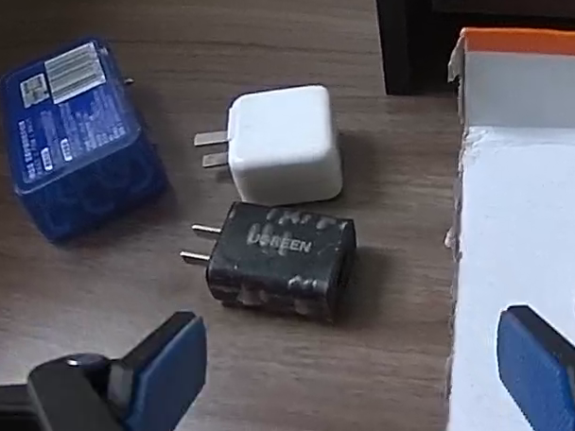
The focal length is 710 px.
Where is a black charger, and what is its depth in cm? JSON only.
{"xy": [287, 261], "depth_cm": 23.1}
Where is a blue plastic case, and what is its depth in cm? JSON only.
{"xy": [81, 154], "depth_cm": 25.9}
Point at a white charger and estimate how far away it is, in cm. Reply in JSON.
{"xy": [281, 154], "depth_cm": 25.7}
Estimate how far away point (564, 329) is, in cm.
22.3
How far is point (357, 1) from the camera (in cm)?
36.1
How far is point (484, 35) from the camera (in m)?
0.26
